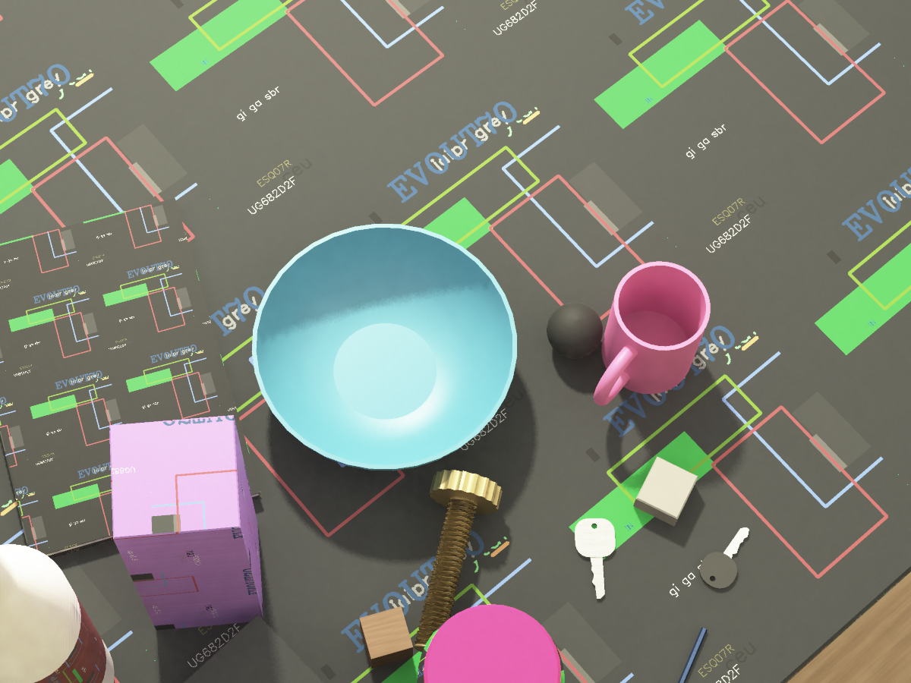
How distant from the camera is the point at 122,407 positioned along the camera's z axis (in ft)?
4.432

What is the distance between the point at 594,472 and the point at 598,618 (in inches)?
4.11

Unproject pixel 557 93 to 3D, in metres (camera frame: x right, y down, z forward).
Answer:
(0.077, -0.188, 1.469)

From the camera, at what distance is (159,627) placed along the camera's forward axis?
1298 millimetres

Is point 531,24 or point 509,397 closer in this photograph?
point 509,397

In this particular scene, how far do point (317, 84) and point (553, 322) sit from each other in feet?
0.886

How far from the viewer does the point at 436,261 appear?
4.513 ft

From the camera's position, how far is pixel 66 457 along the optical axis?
1336 mm

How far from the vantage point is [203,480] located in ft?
3.662

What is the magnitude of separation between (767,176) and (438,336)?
0.280 meters

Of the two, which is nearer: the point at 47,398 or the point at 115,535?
the point at 115,535

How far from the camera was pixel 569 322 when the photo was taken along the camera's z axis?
53.38 inches

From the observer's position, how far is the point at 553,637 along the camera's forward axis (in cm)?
131.1

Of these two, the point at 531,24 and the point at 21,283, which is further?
the point at 531,24

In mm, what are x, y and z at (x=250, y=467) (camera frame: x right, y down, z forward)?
(-141, 87, 1337)

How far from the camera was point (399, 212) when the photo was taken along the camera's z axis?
1427 millimetres

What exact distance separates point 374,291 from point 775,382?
0.963ft
